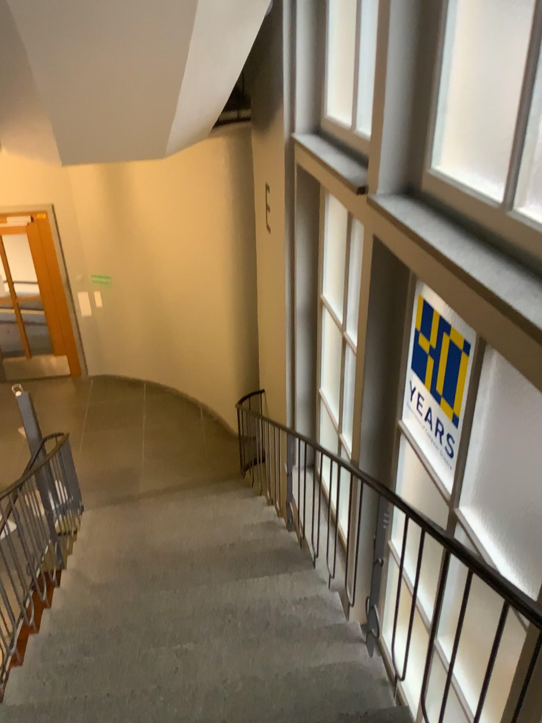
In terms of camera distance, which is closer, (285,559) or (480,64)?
(480,64)

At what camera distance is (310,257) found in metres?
4.51

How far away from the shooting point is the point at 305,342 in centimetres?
486

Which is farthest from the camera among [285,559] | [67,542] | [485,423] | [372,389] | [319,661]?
[67,542]

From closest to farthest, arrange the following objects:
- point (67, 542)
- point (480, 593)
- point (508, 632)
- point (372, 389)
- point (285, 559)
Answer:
1. point (508, 632)
2. point (480, 593)
3. point (372, 389)
4. point (285, 559)
5. point (67, 542)

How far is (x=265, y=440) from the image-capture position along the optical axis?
4.94 m

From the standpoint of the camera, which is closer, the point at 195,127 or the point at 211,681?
the point at 211,681

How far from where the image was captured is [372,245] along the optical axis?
2803 mm

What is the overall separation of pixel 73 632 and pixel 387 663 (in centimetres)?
154

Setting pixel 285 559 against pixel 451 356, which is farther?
pixel 285 559

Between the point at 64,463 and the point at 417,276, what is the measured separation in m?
3.64

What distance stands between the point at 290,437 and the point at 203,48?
264 centimetres

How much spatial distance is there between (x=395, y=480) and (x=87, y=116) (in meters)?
2.83

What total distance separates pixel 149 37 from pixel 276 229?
1983mm

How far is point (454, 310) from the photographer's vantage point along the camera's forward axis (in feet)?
6.60

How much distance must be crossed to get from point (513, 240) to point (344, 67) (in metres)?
2.05

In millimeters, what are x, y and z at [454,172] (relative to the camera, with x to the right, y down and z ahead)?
(717, -704, 2318)

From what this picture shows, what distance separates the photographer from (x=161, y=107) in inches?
143

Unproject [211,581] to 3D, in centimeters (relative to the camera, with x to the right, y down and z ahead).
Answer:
(-34, 133, 349)

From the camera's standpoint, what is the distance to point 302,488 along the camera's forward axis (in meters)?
4.14

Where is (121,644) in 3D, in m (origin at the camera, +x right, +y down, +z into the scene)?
(-0.70, 1.36, 2.80)

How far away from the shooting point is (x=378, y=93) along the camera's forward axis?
2447 millimetres

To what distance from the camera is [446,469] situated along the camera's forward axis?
253cm
